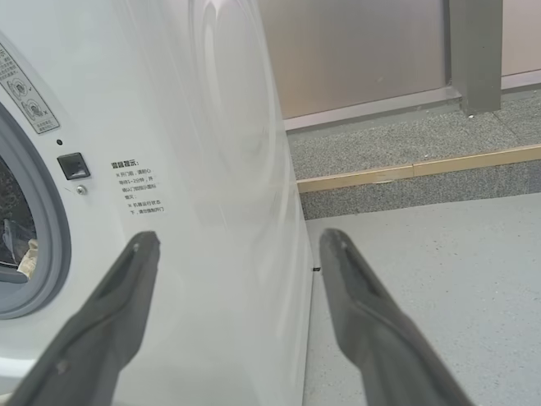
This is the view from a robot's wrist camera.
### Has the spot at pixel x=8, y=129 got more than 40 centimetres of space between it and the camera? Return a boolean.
false

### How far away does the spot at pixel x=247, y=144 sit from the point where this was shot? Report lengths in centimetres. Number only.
47.5

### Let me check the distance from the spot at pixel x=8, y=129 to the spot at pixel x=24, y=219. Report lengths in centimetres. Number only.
24.6

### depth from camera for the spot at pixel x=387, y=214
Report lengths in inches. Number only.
39.5

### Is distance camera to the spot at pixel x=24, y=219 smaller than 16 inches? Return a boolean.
false

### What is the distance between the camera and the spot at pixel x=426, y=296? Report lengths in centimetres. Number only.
76.5

